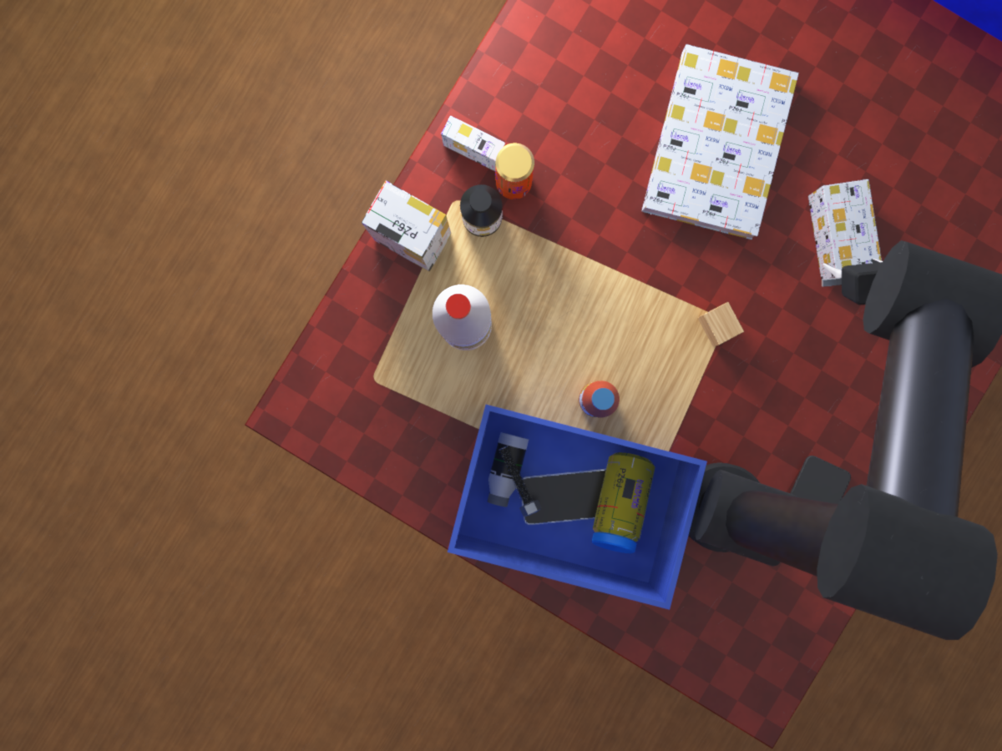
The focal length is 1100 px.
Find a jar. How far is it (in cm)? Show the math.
Location: (623, 502)
Opposite edges: (600, 497), (645, 507)
Apparent size = √((645 − 600)² + (507 − 497)²) = 46 px
True size ≈ 6.5 cm
Depth = focal length × true size ÷ apparent size = 1100 × 6.5 ÷ 46 = 155.4 cm
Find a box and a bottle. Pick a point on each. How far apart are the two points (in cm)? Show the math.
Box: at (844, 225), depth ≈ 155.6 cm
Bottle: at (481, 210), depth ≈ 150.1 cm
Gap in the image plane ≈ 51.1 cm
Depth gap = 155.6 − 150.1 = 5.5 cm
Distance = √(gap in the image plane² + depth gap²) = √(51.1² + 5.5²) = 51.4 cm
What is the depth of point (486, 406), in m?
1.452
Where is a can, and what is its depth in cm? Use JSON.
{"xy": [514, 170], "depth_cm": 149.9}
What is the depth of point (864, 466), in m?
1.620
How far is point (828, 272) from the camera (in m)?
1.588
